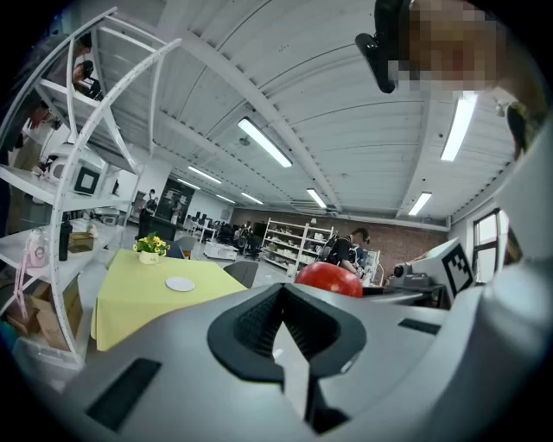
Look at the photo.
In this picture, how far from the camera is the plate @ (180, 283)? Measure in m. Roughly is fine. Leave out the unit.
0.6

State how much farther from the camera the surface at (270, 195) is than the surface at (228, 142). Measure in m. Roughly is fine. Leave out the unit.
2.8

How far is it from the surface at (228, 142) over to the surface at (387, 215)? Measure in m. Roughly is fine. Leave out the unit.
5.2

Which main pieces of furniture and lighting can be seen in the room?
Table, chairs, shelves, ceiling lights

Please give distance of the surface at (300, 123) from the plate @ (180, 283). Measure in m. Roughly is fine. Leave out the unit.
2.4

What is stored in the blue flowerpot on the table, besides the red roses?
The flowers on the table are yellow rather than red, and their pot is not blue.

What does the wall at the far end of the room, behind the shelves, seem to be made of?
It seems to be made of brick.

